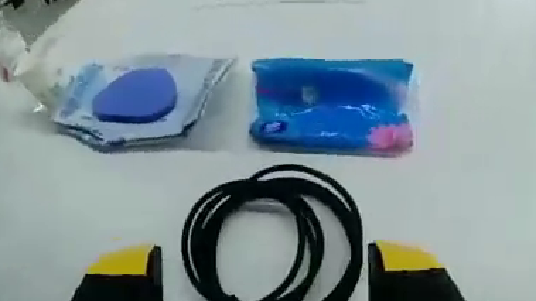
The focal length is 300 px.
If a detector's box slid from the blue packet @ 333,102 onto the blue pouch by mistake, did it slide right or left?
Left
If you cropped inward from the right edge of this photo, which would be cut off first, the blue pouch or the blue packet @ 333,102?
The blue packet
